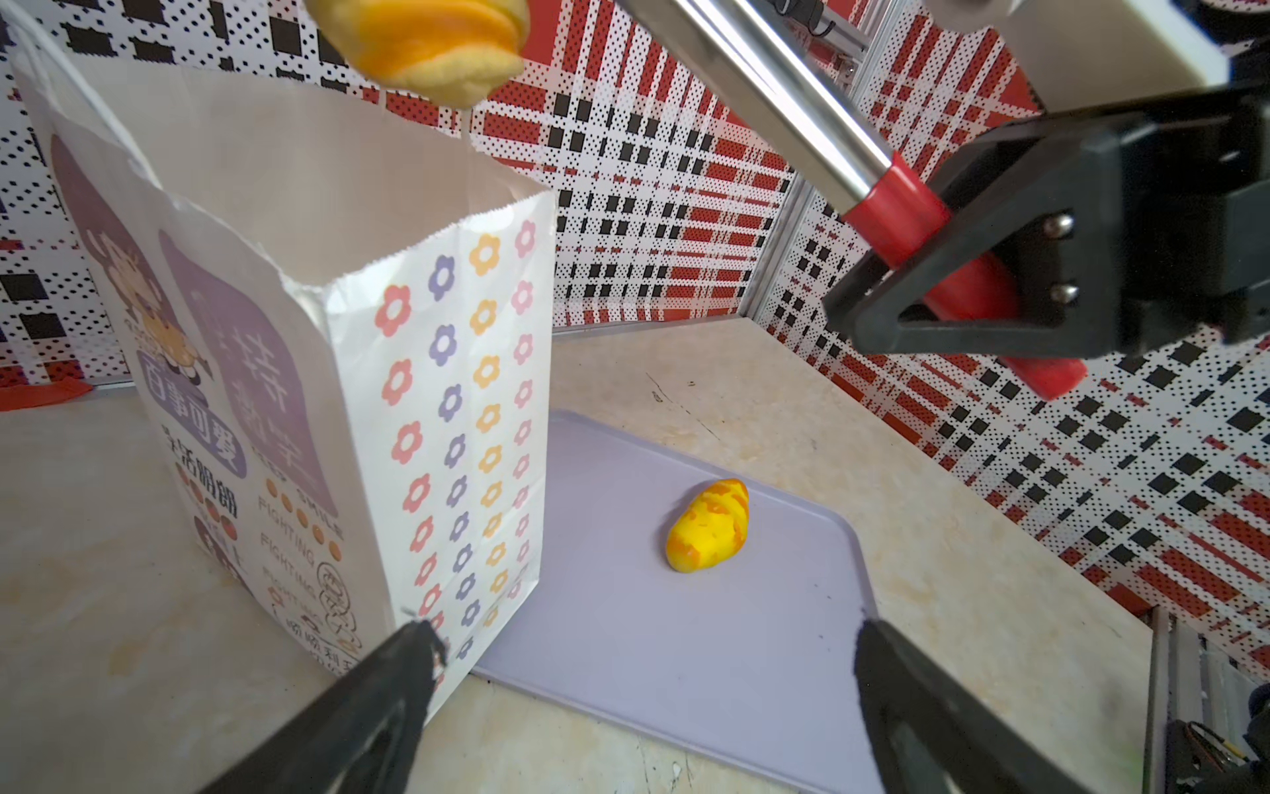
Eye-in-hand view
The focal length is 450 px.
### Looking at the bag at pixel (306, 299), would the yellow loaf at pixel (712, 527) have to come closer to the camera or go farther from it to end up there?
closer

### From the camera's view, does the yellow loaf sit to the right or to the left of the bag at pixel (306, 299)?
right

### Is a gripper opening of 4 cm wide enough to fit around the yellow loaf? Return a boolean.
false

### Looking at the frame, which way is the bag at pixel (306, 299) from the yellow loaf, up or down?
up

